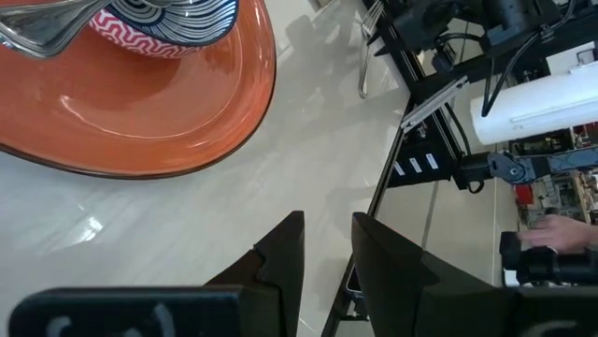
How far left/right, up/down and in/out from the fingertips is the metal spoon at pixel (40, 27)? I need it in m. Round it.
left by 0.11 m, up by 0.07 m, forward by 0.03 m
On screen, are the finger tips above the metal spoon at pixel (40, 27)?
no
